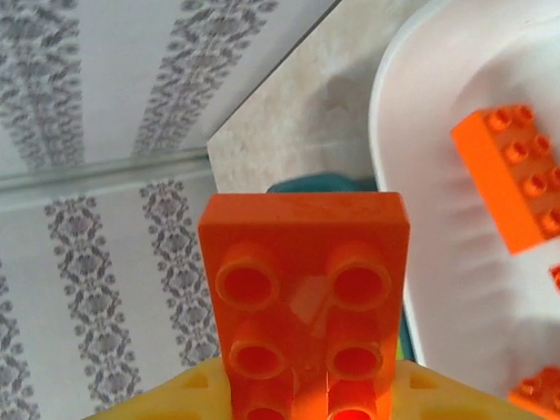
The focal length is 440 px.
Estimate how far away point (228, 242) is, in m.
0.07
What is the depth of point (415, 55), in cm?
18.1
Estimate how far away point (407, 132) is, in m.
0.21
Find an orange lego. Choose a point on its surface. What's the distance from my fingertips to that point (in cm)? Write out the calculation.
Where the fingertips would meet: pixel (305, 385), depth ≈ 9.3 cm
Orange lego: pixel (526, 188), depth ≈ 18.1 cm
Forward = object depth − fingertip depth = 18.1 − 9.3 = 8.8 cm
Right of the fingertips ≈ 9.3 cm
Down from the fingertips ≈ -4.9 cm
Total distance = √(forward² + right² + down²) = √(8.8² + 9.3² + (-4.9)²) = 13.7 cm
